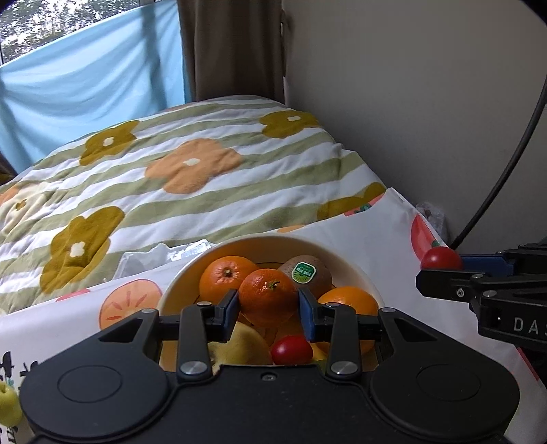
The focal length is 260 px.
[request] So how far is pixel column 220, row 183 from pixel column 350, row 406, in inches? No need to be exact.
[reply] They're about 26 inches apart.
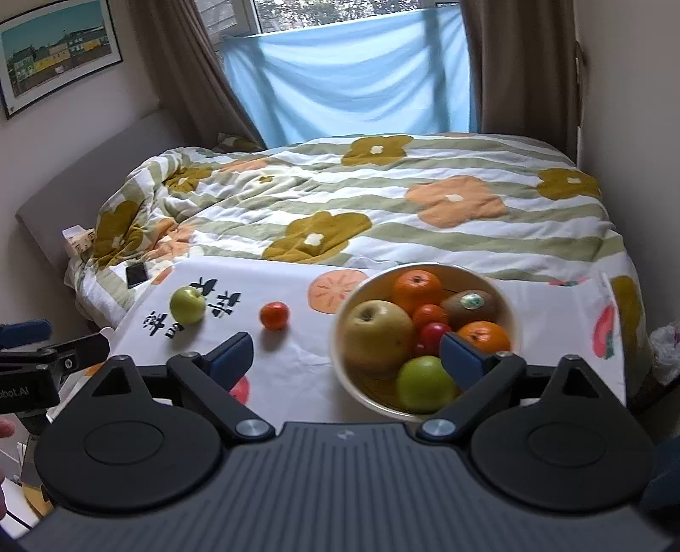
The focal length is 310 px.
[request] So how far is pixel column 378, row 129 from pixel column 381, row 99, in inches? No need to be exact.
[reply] They're about 7 inches apart.
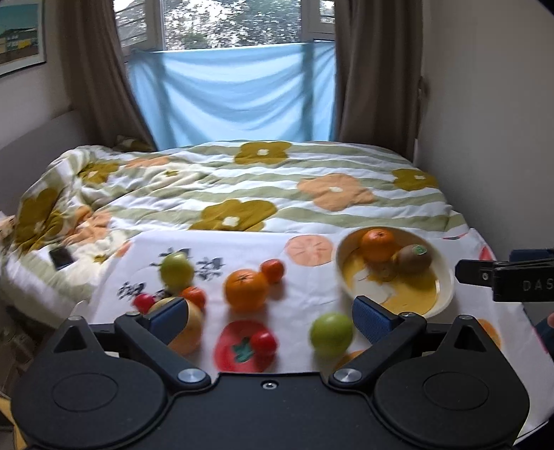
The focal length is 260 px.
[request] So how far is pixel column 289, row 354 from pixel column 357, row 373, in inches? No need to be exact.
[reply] They're about 10 inches apart.
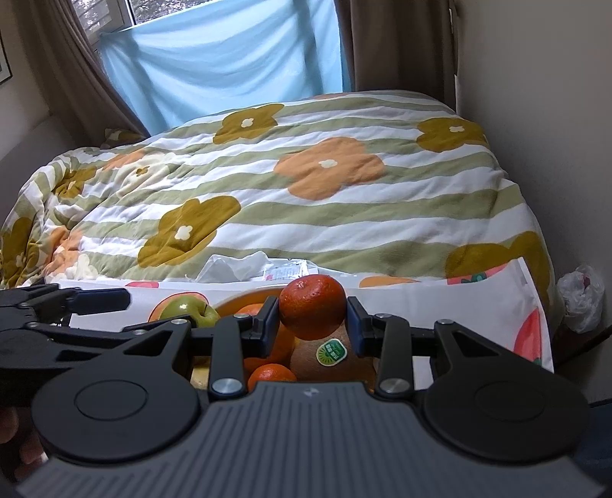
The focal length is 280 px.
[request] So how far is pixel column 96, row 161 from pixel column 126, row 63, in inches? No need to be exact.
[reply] They're about 24 inches apart.
